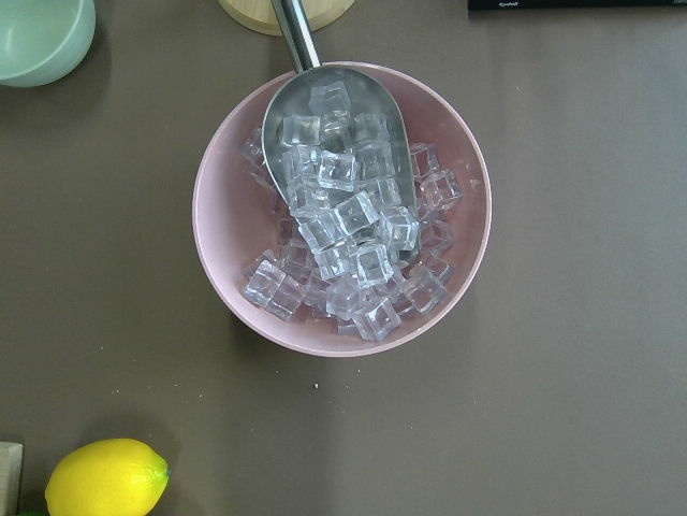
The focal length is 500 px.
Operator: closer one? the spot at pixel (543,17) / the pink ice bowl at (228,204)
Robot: pink ice bowl at (228,204)
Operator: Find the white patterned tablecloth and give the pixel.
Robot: No white patterned tablecloth in this image.
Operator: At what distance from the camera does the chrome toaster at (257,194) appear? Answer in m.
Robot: No chrome toaster in view.
